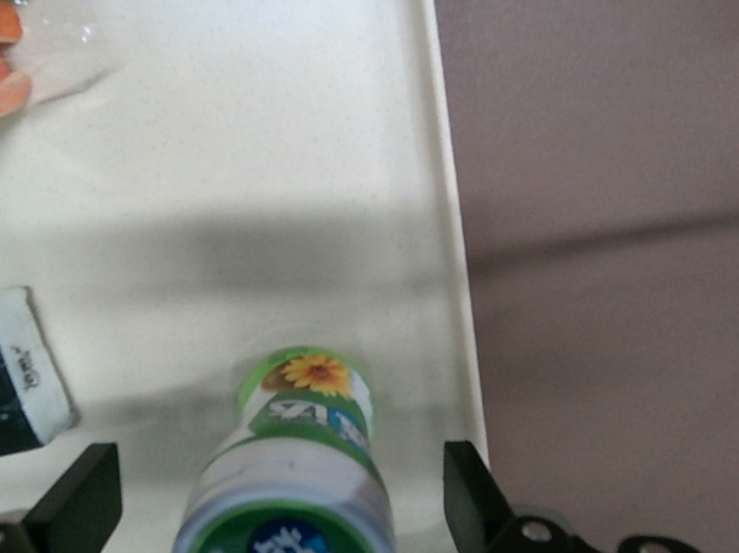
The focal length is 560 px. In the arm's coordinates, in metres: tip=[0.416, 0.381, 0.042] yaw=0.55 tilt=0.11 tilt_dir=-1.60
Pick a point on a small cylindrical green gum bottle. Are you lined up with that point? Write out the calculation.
Small cylindrical green gum bottle: at (288, 519)
Going straight down, the gripper lands at: (287, 447)
Offset right in the image ≈ 0.005 m
Offset up in the image ≈ 0.003 m
Image right, in the arm's axes = (cos(yaw), sin(yaw)) = (cos(0.55), sin(0.55)) = (0.853, 0.523)
Image up, in the arm's axes = (-sin(yaw), cos(yaw)) = (-0.523, 0.853)
Move = offset right · image right + offset up · image up = 0.005 · (0.853, 0.523) + 0.003 · (-0.523, 0.853) = (0.003, 0.005) m
New position = tip + move = (0.416, 0.381) + (0.003, 0.005) = (0.419, 0.386) m
Length of the move = √(0.003² + 0.005²) = 0.006 m
Lined up (within 0.02 m)? 0.006 < 0.02, so yes
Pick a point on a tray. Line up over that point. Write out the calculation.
Tray: at (239, 198)
Going straight down, the gripper lands at: (287, 447)
Offset right in the image ≈ -0.020 m
Offset up in the image ≈ 0.064 m
Image right, in the arm's axes = (cos(yaw), sin(yaw)) = (cos(0.55), sin(0.55)) = (0.853, 0.523)
Image up, in the arm's axes = (-sin(yaw), cos(yaw)) = (-0.523, 0.853)
Move = offset right · image right + offset up · image up = -0.020 · (0.853, 0.523) + 0.064 · (-0.523, 0.853) = (-0.051, 0.044) m
New position = tip + move = (0.416, 0.381) + (-0.051, 0.044) = (0.365, 0.425) m
Length of the move = √((-0.051)² + 0.044²) = 0.067 m
Lined up before the move (within 0.02 m)? 0.067 ≥ 0.02, so no
